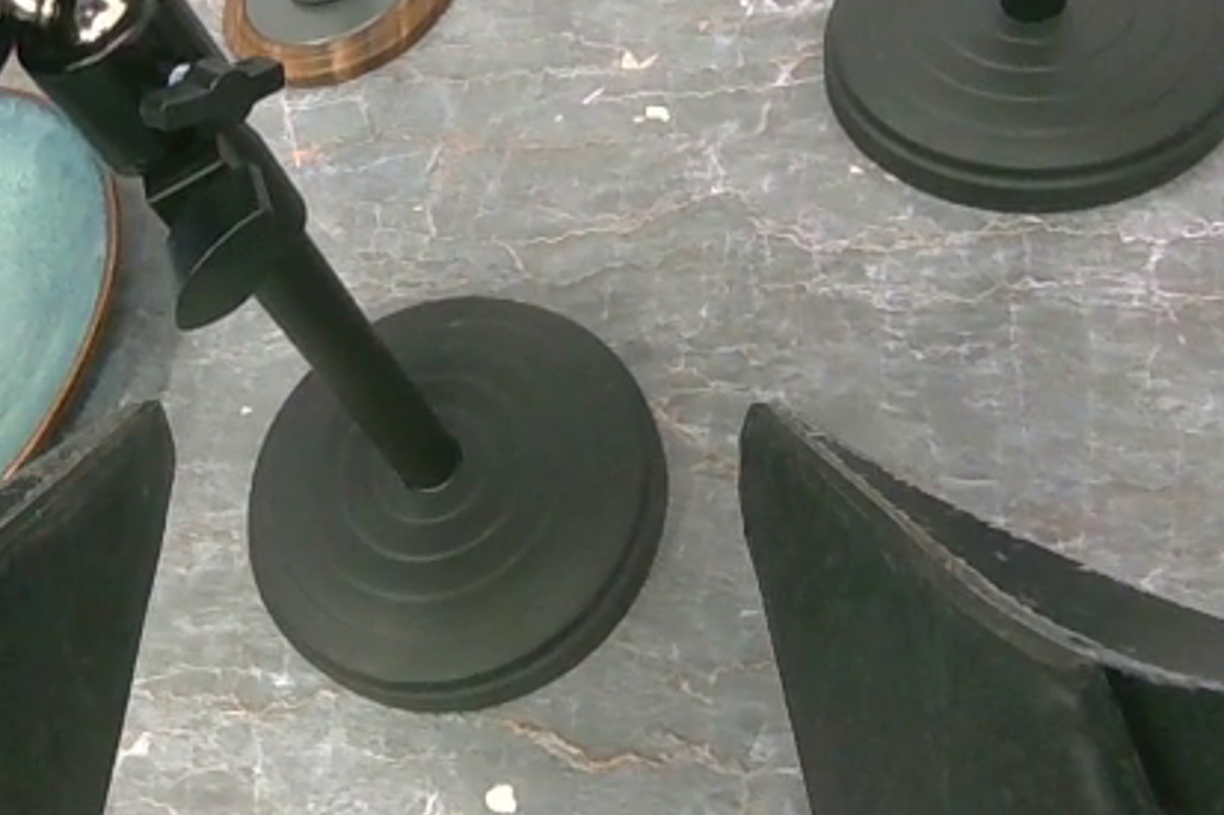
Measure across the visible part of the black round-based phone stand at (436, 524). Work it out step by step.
Real size ≈ 10.9 cm
Edges: (289, 636), (629, 378)
Apparent size = √((629 - 289)² + (636 - 378)²) = 427 px
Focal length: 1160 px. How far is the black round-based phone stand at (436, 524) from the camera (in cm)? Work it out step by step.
Distance from the camera = focal length · real size / apparent size = 1160 · 10.9 / 427 = 29.6 cm
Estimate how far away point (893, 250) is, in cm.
31.3
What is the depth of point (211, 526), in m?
0.329
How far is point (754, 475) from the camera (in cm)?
14.4
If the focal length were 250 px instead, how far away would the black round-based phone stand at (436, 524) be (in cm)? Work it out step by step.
Distance from the camera = focal length · real size / apparent size = 250 · 10.9 / 427 = 6.4 cm
